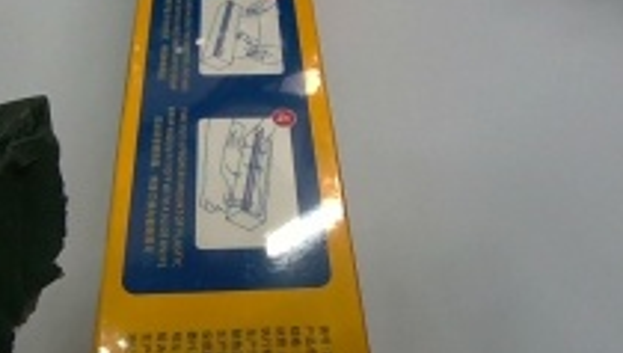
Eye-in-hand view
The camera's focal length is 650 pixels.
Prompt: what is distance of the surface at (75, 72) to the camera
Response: 23.7 centimeters

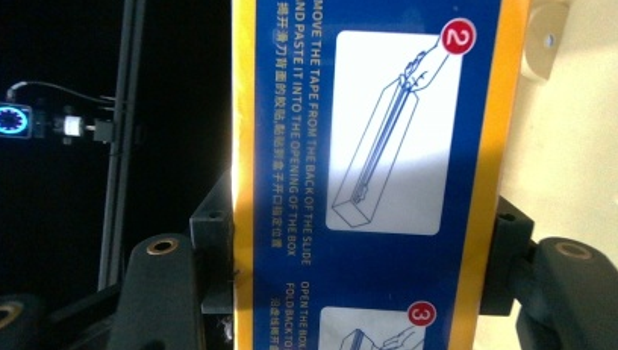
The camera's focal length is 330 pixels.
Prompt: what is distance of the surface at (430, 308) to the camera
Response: 7.6 centimeters

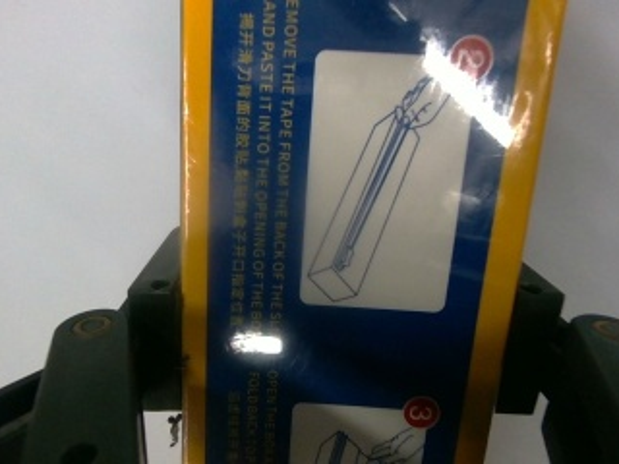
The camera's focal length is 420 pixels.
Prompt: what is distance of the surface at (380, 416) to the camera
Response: 7.7 centimeters

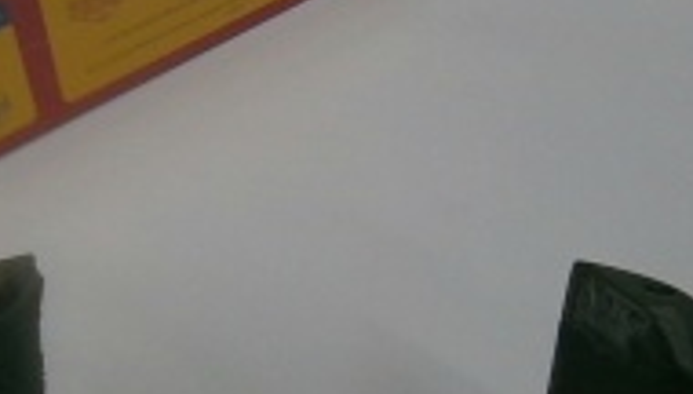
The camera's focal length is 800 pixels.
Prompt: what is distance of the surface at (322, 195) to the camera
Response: 22.6 centimeters

